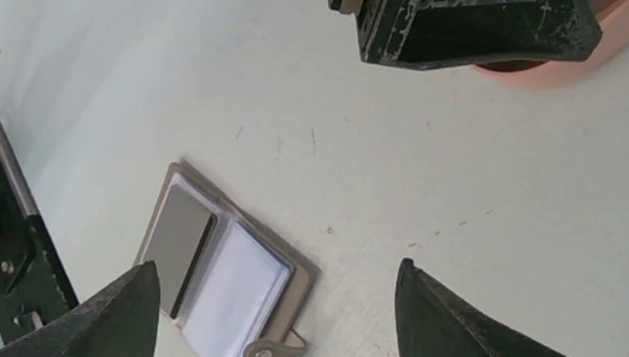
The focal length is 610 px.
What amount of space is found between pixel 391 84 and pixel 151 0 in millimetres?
254

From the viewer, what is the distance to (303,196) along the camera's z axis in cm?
39.1

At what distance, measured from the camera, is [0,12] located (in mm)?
689

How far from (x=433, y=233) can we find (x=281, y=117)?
0.441 feet

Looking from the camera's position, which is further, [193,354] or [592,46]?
[193,354]

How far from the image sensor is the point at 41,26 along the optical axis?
24.63 inches

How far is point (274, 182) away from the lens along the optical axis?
407 mm

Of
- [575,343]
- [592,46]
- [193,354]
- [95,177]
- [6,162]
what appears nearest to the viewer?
[592,46]

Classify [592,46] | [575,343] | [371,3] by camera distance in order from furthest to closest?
[575,343] > [592,46] > [371,3]

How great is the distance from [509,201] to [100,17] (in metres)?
0.41

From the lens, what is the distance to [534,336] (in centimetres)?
29.5

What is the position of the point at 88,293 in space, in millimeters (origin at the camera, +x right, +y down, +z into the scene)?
(-201, 102, 529)

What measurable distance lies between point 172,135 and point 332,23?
164 mm

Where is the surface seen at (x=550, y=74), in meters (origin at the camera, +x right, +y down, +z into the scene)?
(0.103, -0.045, 0.277)

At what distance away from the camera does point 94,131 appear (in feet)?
1.79

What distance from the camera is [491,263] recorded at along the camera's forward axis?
0.31m

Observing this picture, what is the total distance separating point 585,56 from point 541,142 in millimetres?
88

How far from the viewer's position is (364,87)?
370 mm

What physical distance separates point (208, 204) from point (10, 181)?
306mm

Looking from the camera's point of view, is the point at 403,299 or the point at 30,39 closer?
the point at 403,299

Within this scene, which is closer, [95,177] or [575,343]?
[575,343]

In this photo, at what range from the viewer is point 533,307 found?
29.7 cm

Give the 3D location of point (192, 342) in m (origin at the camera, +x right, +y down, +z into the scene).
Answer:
(-0.087, 0.116, 0.427)
